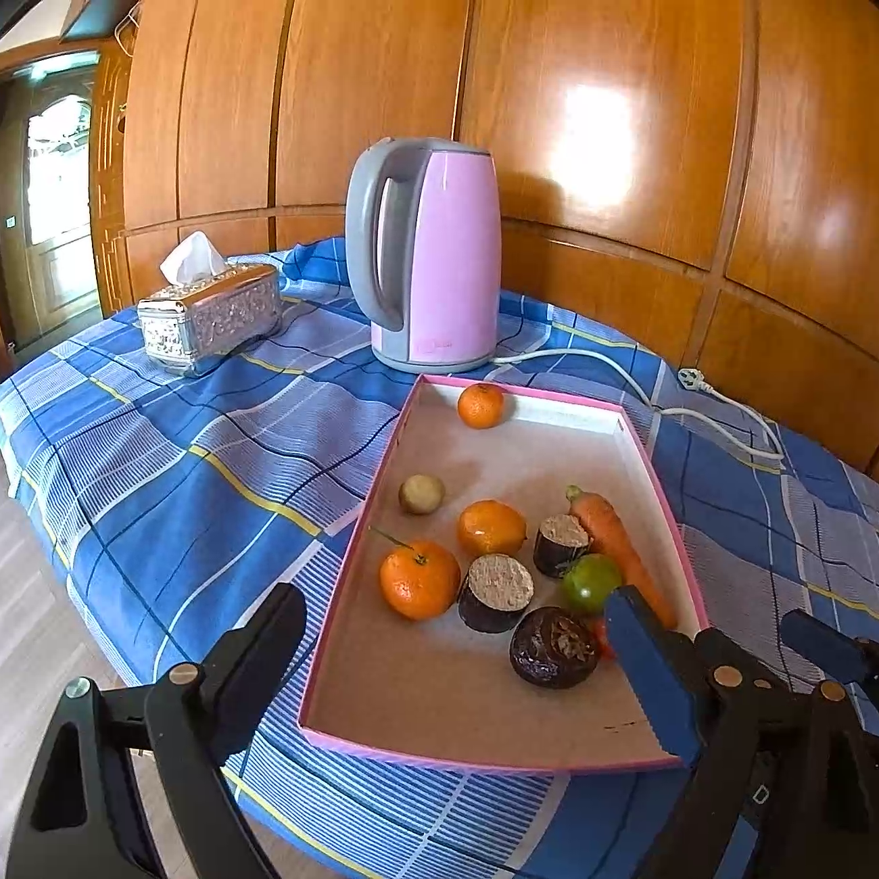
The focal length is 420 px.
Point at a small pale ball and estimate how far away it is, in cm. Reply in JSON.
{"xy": [421, 492], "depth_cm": 24.8}
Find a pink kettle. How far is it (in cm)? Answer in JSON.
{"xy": [435, 254], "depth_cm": 34.3}
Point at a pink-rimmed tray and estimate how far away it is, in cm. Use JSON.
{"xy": [637, 456], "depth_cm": 29.9}
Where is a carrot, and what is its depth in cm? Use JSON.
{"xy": [614, 541], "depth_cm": 22.2}
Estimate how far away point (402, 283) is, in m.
0.357
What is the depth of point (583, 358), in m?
0.487
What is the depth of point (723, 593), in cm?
23.3
